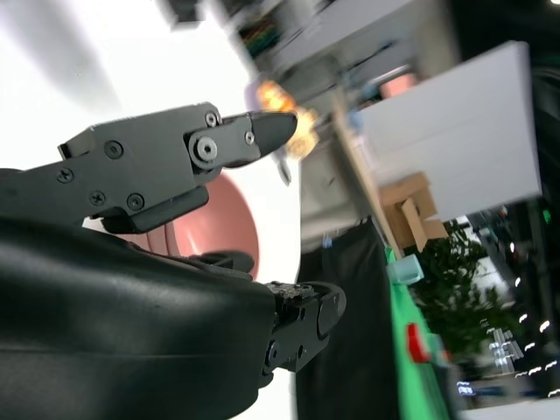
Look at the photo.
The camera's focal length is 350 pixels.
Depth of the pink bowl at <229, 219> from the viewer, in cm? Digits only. 37.4
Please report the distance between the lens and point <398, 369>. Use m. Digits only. 0.777
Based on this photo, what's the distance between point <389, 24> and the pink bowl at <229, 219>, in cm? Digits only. 380.8
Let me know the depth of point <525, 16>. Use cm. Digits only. 318.7
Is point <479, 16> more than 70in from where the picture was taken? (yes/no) Yes
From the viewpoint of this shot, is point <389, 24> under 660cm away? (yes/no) Yes
